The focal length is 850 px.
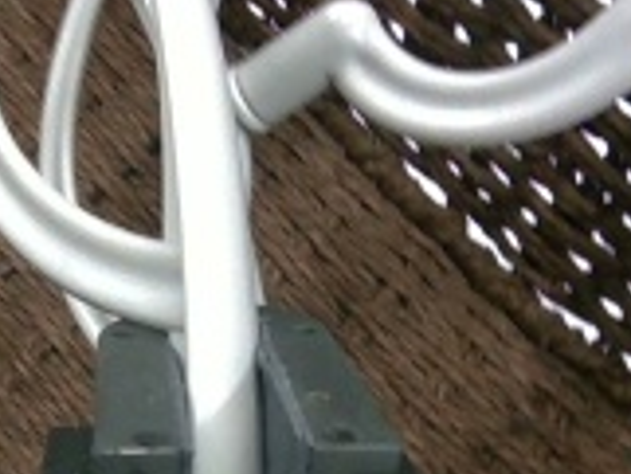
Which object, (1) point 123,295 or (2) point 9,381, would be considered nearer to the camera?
(1) point 123,295

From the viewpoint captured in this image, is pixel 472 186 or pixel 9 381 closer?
pixel 9 381

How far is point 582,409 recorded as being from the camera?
0.756 feet

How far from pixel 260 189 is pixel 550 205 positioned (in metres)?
0.075

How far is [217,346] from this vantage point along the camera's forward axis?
0.091 meters

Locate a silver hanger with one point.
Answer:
[209, 205]

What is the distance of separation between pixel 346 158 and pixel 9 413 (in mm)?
118

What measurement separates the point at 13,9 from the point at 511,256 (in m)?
0.161

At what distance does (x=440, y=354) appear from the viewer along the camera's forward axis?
0.757ft

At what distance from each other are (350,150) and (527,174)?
55 mm

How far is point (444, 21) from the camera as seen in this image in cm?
20.3

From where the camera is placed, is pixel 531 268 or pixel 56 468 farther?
pixel 531 268

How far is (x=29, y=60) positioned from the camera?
248mm

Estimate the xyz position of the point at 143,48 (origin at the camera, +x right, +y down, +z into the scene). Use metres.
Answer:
(-0.052, -0.056, 0.255)

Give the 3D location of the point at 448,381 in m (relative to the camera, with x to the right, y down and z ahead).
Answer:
(0.033, 0.038, 0.227)

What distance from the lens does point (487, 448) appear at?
22.2 centimetres

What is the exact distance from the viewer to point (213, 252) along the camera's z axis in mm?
95

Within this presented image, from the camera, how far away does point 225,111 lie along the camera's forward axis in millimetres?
104
